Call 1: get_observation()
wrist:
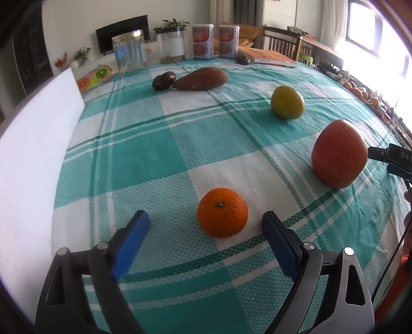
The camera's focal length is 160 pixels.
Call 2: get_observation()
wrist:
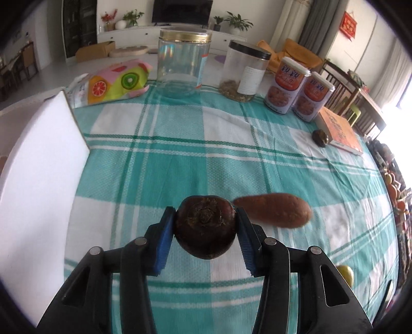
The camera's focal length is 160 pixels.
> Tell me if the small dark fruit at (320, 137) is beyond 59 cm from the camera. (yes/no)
No
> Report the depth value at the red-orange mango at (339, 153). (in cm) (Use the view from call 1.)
9.7 cm
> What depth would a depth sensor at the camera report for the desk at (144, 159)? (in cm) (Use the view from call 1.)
15.2 cm
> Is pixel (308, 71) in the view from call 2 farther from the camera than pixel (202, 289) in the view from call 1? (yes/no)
Yes
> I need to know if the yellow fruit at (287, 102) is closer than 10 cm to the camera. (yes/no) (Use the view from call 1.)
No
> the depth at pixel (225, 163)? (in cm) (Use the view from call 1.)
14.8 cm
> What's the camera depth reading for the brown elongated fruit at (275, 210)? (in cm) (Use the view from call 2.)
14.6 cm
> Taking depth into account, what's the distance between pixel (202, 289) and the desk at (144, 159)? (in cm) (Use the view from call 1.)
12.8 cm
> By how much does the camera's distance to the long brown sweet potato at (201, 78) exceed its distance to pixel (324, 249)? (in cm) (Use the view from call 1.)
13.7 cm
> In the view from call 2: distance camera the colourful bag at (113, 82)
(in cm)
21.5 cm
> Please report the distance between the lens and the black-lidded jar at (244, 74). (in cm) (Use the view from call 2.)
25.0 cm
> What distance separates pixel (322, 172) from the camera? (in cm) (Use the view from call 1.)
11.9 cm
